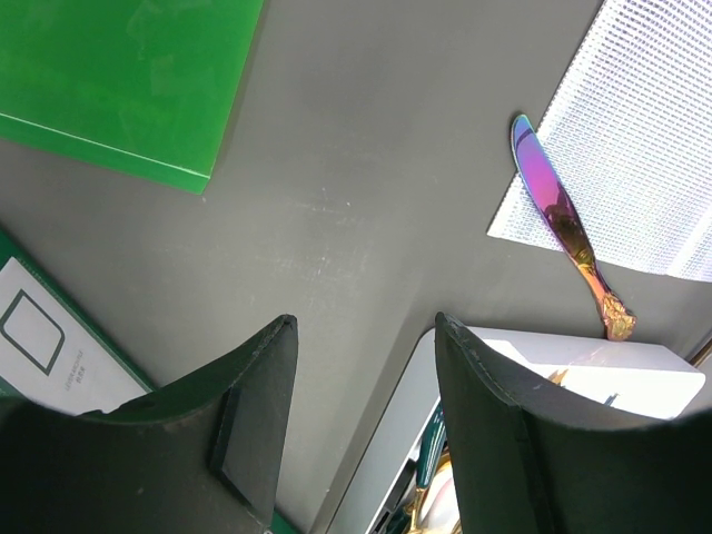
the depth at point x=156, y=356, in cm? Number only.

21.5

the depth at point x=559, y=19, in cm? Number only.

19.6

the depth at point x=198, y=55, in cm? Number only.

15.6

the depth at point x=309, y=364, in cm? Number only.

25.1

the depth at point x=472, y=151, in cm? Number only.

21.6

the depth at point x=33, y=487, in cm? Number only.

3.8

